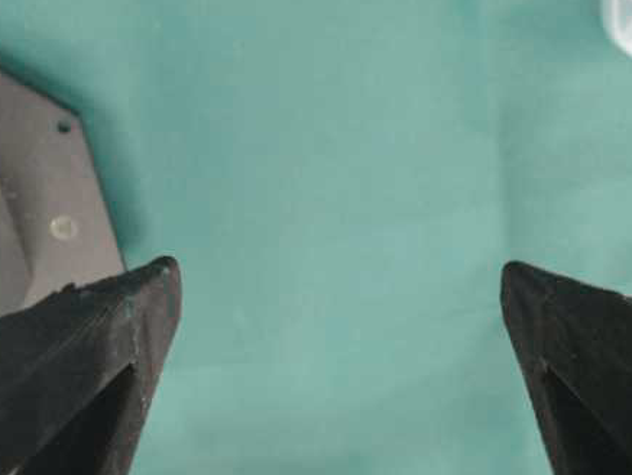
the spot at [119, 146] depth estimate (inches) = 16.1
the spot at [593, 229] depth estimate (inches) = 17.7
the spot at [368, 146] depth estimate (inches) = 16.5
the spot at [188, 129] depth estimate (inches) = 16.0
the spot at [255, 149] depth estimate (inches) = 16.3
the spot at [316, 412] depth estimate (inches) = 19.0
